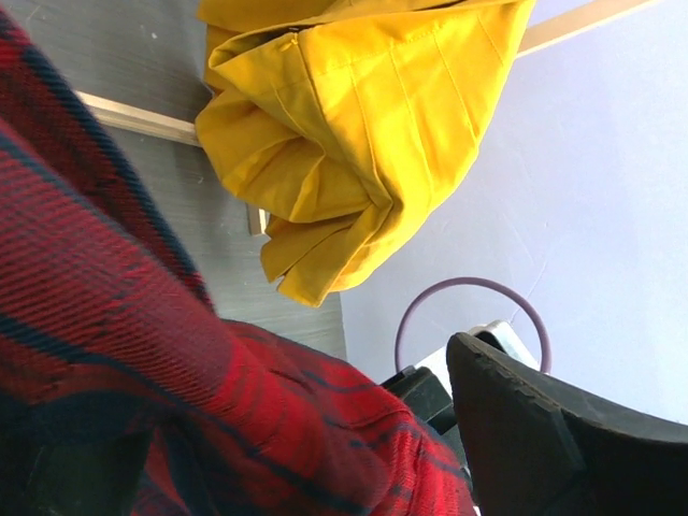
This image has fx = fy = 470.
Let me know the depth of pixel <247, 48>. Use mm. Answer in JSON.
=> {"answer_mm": 424}
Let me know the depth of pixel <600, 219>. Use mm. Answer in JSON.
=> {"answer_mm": 713}
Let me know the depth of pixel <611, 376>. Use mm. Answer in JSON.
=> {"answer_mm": 715}
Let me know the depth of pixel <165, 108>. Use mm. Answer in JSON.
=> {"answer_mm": 622}
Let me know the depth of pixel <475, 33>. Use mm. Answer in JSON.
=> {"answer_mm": 412}
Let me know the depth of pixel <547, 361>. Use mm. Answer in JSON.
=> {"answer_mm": 754}
